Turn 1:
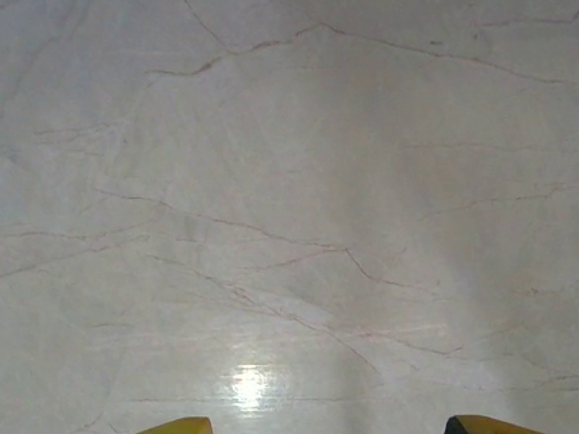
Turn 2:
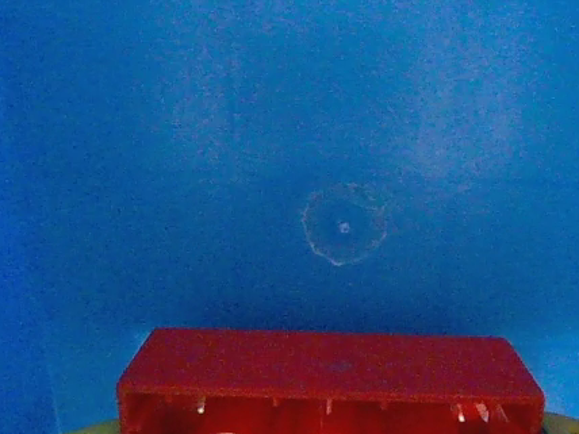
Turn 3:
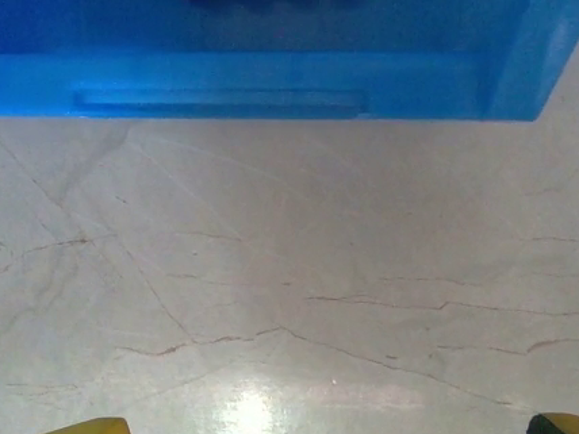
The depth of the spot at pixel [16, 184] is 8.2 inches.
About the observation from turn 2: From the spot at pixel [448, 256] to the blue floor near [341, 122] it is 1.3 inches.
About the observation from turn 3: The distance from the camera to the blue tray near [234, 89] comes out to 5.2 inches.
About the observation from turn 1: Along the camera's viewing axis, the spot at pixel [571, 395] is 8.5 inches out.
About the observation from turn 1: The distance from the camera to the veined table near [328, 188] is 8.3 inches.
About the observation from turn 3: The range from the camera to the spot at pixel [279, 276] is 7.7 inches.
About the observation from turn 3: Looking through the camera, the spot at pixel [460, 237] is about 7.1 inches away.
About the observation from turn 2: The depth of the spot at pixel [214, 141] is 3.9 inches.
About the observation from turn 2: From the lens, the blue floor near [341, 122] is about 3.8 inches away.
